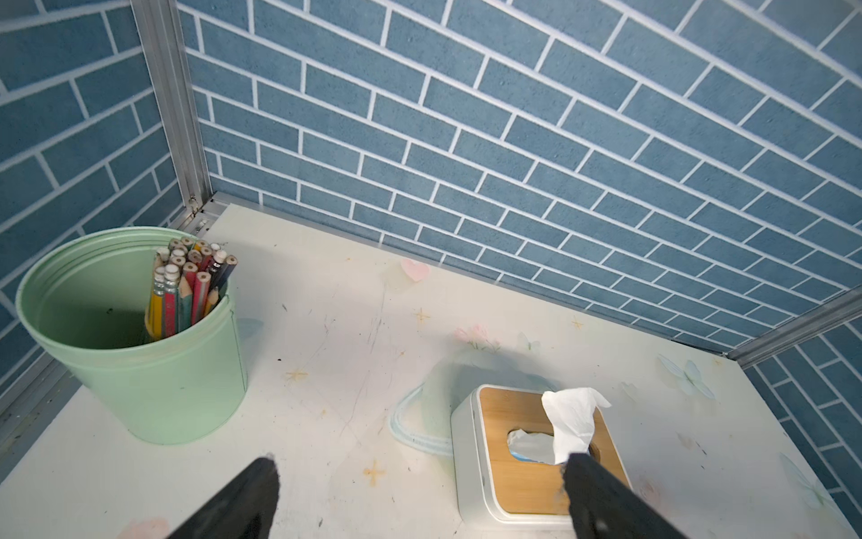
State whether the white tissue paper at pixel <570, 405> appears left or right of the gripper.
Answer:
Right, as far as I can tell.
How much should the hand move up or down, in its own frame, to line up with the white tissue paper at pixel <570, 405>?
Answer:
The gripper should go 130 mm down.
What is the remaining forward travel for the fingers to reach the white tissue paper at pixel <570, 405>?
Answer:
143 mm forward.
